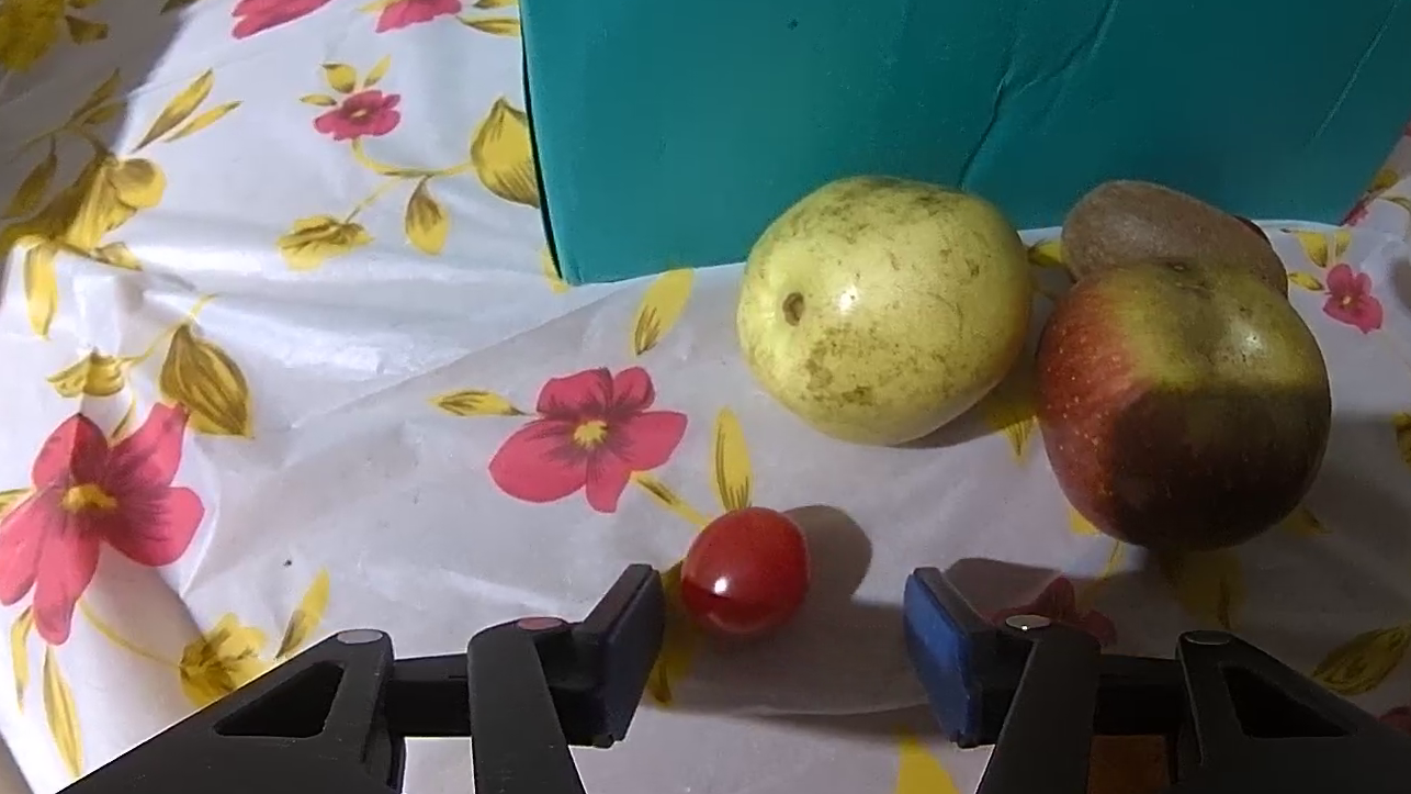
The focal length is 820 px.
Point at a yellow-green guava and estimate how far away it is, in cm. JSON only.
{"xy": [884, 306], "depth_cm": 15.0}
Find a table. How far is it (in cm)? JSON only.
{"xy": [262, 323], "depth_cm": 19.4}
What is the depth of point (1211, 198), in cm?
23.3
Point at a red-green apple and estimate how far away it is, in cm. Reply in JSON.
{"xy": [1181, 405], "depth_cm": 14.5}
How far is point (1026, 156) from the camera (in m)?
0.201
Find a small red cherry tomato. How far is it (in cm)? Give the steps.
Location: (745, 570)
Opposite edges: (741, 638), (748, 508)
Apparent size = √((748 - 741)² + (638 - 508)²) = 130 px
True size ≈ 2.6 cm
Depth = focal length × true size / apparent size = 820 × 2.6 / 130 = 16.4 cm
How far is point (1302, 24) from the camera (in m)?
0.172
